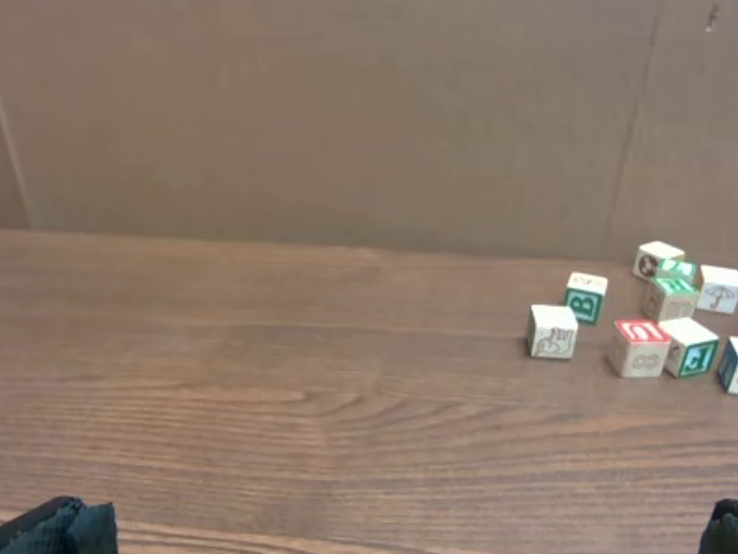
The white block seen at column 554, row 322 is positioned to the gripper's right.
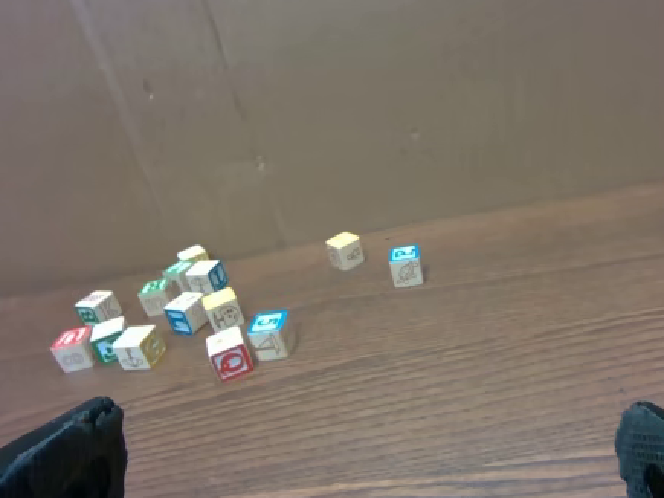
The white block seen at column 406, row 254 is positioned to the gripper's right.
